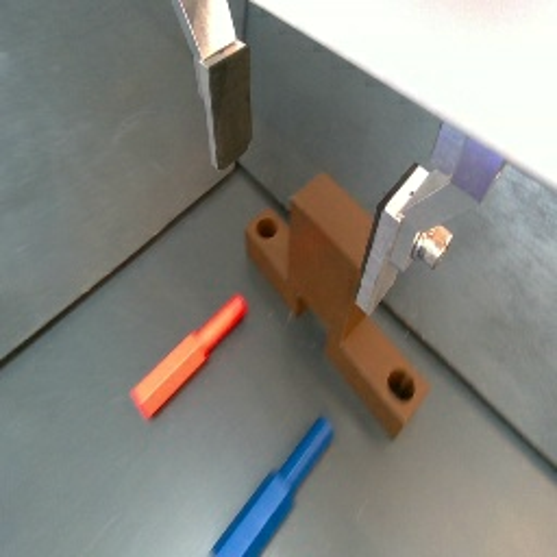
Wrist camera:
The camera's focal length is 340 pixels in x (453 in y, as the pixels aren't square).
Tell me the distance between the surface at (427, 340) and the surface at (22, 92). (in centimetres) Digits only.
36.5

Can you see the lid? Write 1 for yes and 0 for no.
0

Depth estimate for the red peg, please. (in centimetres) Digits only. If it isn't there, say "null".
26.5

